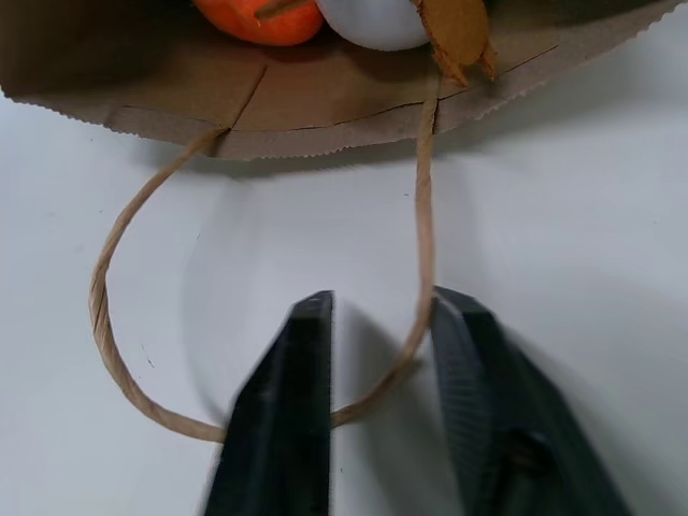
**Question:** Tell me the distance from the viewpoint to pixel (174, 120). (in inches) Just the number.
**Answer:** 5.7

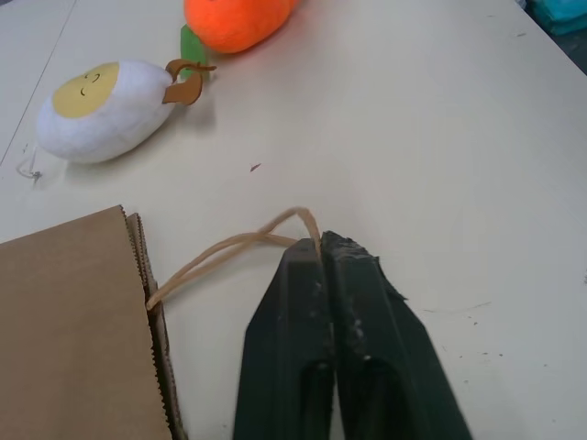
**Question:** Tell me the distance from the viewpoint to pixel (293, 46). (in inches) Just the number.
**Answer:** 9.6

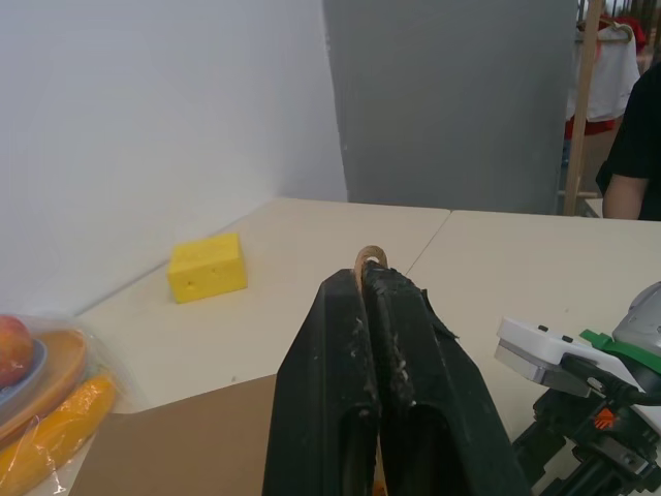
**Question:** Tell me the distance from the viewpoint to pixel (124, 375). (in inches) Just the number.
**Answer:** 16.6

